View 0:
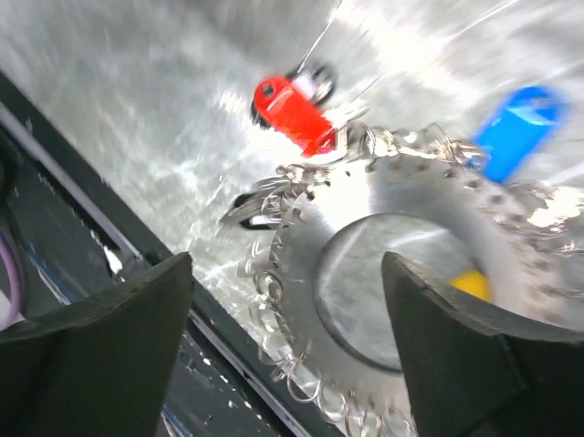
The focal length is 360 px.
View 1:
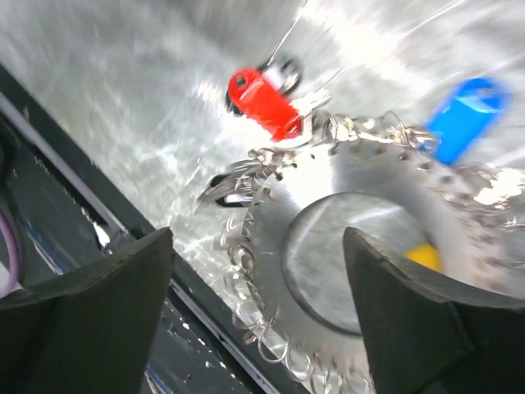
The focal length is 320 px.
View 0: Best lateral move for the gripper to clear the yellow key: left.
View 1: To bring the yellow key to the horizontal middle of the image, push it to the left.
